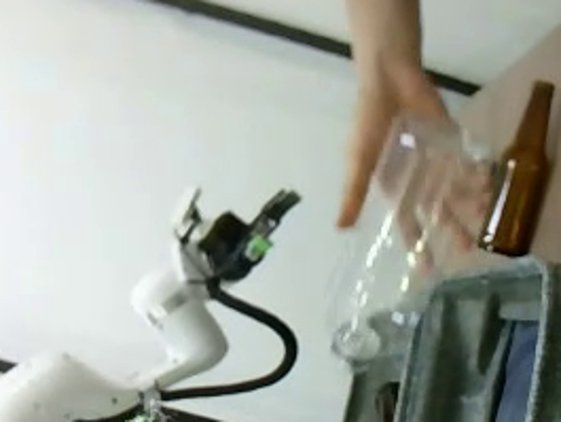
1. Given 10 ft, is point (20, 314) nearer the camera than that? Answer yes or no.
Yes.
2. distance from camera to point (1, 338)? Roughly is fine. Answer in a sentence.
It's 5 ft away.
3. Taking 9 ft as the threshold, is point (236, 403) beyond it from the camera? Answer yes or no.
No.
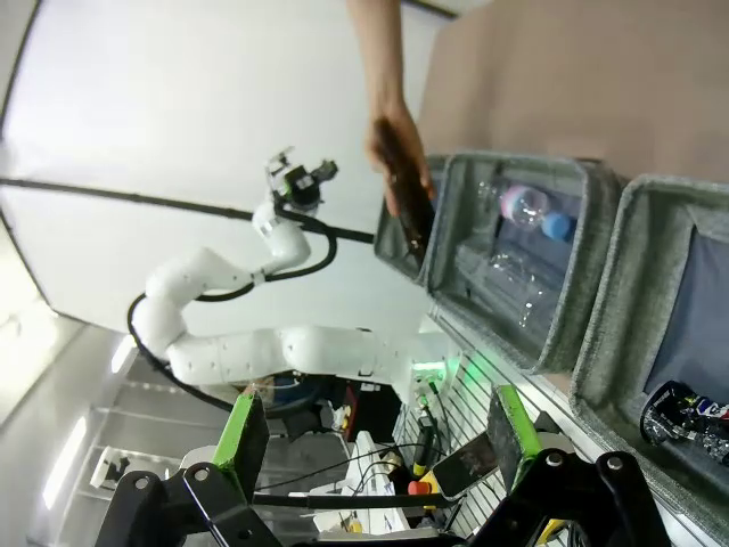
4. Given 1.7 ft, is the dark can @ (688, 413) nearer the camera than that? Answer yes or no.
Yes.
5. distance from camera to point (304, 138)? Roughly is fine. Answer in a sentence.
It's 4 ft away.
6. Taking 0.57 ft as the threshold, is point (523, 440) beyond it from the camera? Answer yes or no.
No.
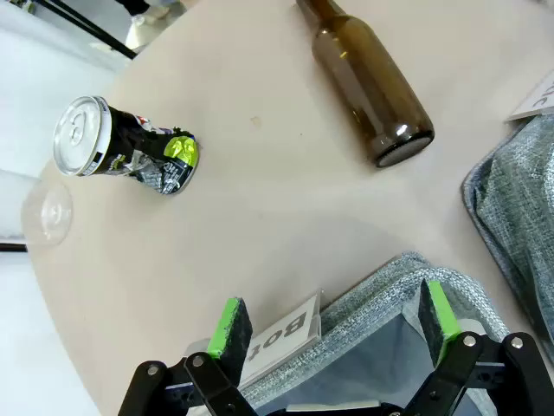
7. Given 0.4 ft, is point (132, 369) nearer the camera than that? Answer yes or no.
No.
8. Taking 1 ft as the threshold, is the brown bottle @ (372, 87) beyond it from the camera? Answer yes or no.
No.
